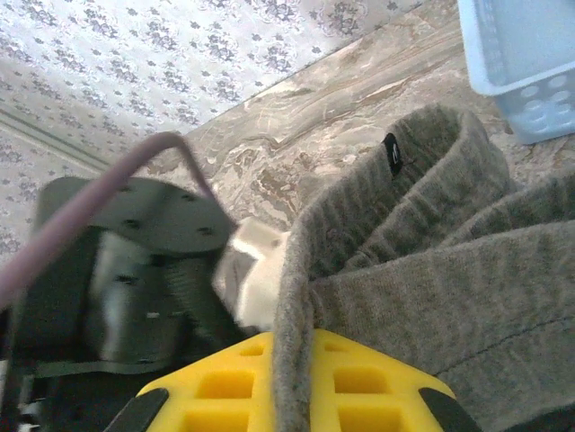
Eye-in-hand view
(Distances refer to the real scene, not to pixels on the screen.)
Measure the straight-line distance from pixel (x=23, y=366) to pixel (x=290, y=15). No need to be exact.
Approx. 48 centimetres.
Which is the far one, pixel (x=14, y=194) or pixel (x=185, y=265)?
Pixel (x=14, y=194).
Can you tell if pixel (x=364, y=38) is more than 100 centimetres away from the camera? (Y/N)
N.
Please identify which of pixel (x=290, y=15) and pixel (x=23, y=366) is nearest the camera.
Pixel (x=23, y=366).
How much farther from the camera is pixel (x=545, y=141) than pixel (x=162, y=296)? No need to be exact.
Approx. 15 centimetres.
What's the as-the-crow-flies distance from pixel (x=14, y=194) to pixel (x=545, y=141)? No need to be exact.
Approx. 87 centimetres.
